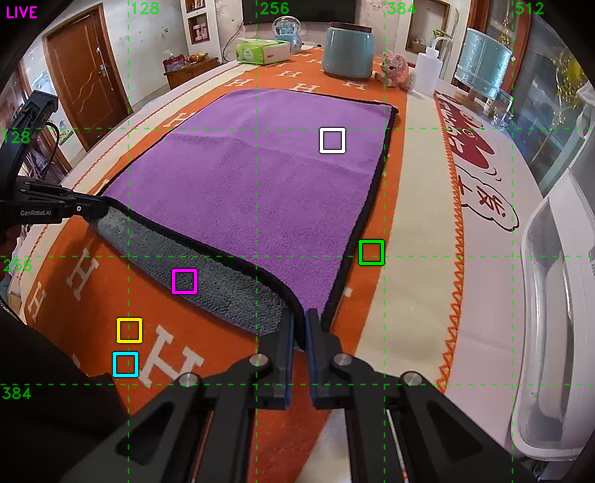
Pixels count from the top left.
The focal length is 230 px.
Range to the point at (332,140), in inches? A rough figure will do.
9
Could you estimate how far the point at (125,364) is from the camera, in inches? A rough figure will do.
5
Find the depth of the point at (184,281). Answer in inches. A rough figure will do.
6
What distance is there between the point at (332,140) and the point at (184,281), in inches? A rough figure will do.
8
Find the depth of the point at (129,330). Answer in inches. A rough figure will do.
5
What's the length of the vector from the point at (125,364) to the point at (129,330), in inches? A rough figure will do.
1
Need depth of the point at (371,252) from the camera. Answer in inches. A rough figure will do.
7
